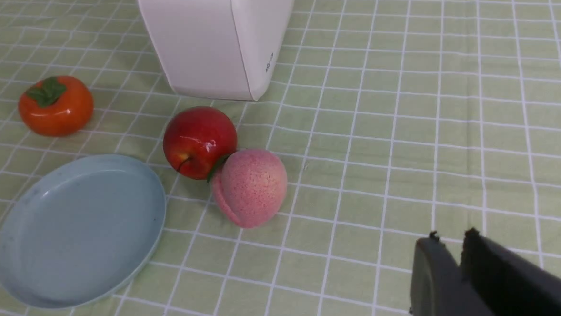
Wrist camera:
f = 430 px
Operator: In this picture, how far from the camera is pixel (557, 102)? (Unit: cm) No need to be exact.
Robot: About 50 cm
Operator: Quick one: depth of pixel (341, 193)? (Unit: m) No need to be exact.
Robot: About 0.47 m
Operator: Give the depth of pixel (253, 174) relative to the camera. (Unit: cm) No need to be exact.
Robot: About 41 cm
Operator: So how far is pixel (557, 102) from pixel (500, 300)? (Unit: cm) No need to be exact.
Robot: About 51 cm
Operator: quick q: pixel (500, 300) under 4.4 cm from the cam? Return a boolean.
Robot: False
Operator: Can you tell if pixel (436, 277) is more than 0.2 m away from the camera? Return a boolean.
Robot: False
